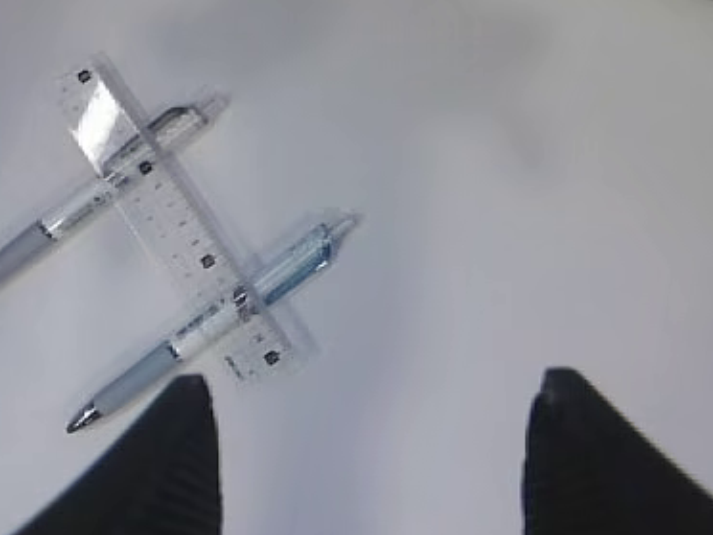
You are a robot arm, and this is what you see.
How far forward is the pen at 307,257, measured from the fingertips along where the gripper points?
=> 26.3cm.
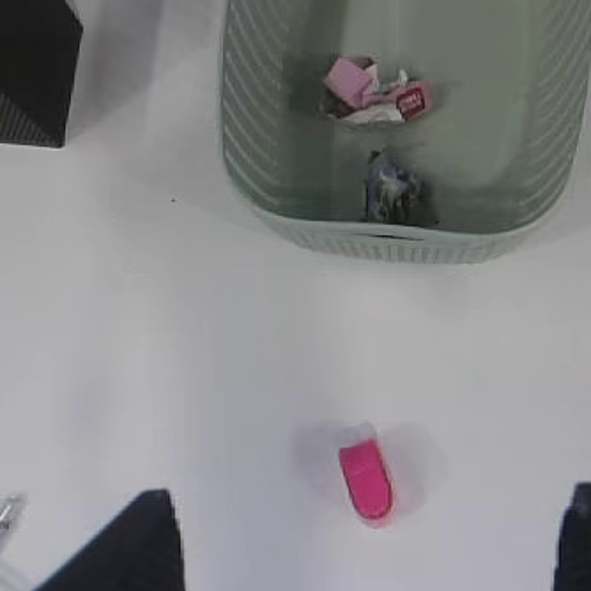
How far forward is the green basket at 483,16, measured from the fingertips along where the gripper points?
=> 39.1cm.
